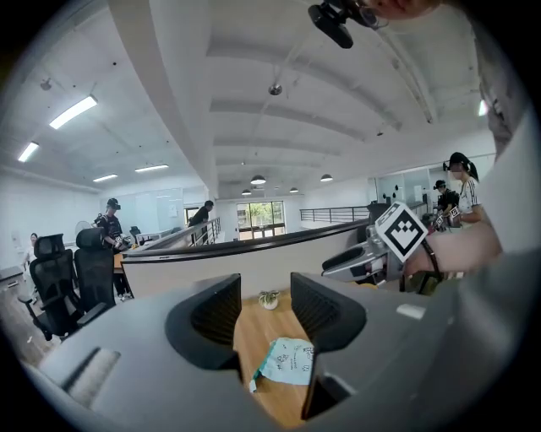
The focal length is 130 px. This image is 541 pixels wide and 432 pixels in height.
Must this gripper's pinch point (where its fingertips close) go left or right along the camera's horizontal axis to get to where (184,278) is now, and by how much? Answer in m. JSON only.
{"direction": "left", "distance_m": 0.390}

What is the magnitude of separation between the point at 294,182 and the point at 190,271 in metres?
7.433

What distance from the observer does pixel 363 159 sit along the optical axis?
485.2cm

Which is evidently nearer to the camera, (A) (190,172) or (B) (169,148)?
(B) (169,148)

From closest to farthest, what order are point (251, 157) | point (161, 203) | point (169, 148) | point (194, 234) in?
point (194, 234), point (169, 148), point (161, 203), point (251, 157)

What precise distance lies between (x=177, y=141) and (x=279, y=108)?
283.5cm

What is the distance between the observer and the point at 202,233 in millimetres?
2808

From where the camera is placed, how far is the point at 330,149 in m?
5.357

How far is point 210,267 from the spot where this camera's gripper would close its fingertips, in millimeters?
534

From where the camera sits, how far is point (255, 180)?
168.27 inches

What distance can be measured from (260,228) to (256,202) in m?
1.409

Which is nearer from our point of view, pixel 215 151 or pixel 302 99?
pixel 302 99

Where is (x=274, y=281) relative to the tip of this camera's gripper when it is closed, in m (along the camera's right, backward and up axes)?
(0.026, -0.511, -0.302)

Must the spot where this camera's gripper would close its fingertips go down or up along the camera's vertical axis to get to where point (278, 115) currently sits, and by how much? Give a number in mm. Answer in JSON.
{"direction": "up", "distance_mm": 2745}

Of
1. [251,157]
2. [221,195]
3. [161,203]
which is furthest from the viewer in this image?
[221,195]

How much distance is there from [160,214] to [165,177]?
148.2cm

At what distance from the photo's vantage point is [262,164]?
5817 mm

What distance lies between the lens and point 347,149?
530.6cm

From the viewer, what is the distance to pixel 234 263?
56.4 cm

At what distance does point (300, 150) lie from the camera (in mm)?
5001

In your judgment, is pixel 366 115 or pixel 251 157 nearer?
pixel 366 115

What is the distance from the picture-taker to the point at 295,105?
2712 mm

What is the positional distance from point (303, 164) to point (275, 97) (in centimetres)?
427.2

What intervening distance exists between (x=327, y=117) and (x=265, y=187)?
4538 mm

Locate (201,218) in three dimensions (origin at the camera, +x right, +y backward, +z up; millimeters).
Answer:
(-1609, -2903, -126)

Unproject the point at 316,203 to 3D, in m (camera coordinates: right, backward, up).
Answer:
(2.816, -7.071, 0.581)

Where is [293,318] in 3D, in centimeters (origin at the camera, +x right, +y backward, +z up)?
(10.2, -41.4, -41.4)
